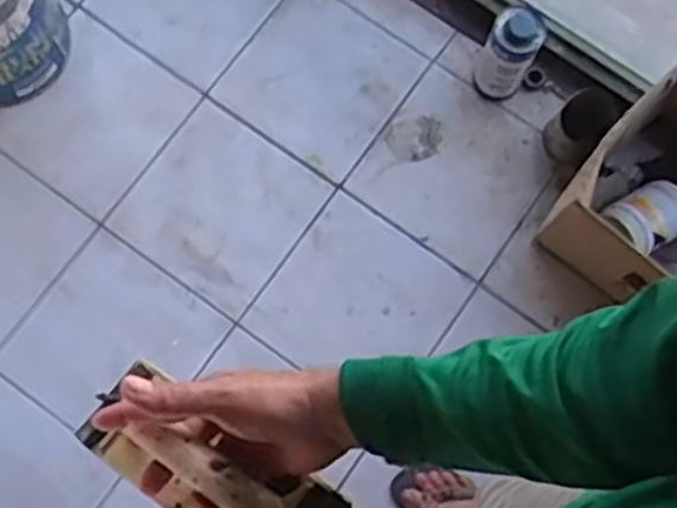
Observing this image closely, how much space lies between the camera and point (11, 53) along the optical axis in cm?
143.8

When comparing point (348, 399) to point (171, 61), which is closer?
point (348, 399)

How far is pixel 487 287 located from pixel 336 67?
50.1 cm

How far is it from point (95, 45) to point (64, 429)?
720 mm

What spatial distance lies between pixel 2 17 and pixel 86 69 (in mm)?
312

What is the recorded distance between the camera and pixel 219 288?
5.046 ft

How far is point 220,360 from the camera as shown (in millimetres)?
1515

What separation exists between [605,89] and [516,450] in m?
1.196

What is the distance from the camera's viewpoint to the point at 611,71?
1.545 meters

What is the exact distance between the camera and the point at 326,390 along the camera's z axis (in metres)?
0.542

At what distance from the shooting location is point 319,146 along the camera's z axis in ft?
5.174

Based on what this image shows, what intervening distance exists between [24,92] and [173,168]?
302 mm

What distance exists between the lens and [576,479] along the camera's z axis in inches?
19.58

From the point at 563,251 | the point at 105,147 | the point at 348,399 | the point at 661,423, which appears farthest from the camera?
the point at 105,147

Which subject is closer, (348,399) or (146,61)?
(348,399)

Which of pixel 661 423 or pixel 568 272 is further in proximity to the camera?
pixel 568 272

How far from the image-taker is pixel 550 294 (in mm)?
1545

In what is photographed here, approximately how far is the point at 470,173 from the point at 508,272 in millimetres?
191

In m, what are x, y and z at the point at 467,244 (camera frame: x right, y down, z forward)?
(0.229, -0.018, 1.535)

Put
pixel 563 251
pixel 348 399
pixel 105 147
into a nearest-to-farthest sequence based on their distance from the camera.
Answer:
pixel 348 399, pixel 563 251, pixel 105 147

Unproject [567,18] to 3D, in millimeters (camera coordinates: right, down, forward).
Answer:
(419, -432, 1577)

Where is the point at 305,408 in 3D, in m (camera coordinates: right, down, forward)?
(-0.021, 0.096, 0.537)

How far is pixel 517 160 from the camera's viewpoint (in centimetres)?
157.2
